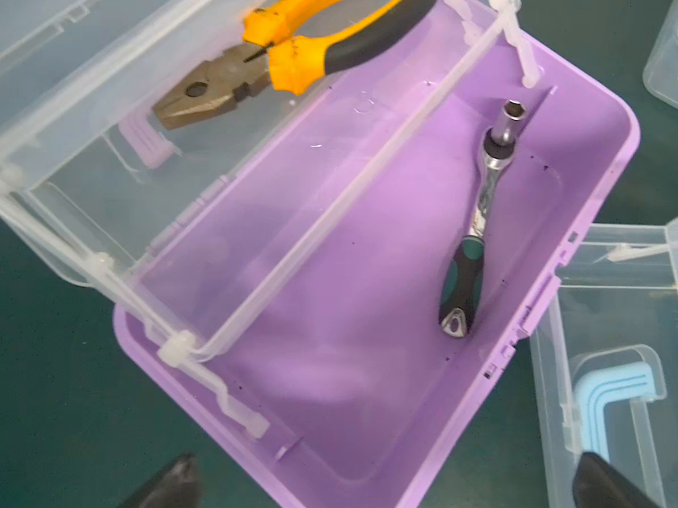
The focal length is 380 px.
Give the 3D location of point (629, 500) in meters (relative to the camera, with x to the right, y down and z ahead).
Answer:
(0.059, 0.047, 0.069)

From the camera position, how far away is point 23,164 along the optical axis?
0.15 meters

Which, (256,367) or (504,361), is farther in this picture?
(256,367)

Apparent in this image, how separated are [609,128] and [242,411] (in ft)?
0.81

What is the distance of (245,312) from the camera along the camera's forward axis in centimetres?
16.7

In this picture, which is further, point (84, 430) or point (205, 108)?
point (84, 430)

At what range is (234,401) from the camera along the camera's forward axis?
6.63 inches

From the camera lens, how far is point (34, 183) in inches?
6.06

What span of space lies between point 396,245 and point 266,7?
14.5 cm

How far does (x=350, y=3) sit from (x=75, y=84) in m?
0.15

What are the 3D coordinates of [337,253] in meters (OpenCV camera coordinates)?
(0.001, 0.000, 0.257)

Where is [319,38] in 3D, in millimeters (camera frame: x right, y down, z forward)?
(-9, -103, 201)

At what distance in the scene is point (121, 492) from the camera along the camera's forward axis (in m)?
0.22

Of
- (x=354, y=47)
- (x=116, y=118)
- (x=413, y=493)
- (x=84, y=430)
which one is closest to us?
(x=413, y=493)

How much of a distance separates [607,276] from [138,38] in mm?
289

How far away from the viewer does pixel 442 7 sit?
226mm

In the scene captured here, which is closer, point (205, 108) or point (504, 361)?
point (504, 361)

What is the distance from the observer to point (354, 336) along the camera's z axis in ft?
0.78

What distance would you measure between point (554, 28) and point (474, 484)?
1.133 ft

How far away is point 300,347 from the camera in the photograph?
0.783 feet

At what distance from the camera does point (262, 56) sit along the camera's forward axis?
19.9 cm

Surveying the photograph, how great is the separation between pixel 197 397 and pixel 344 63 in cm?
16.5

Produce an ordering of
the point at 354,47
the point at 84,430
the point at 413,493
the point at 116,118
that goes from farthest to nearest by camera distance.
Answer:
the point at 84,430, the point at 354,47, the point at 116,118, the point at 413,493
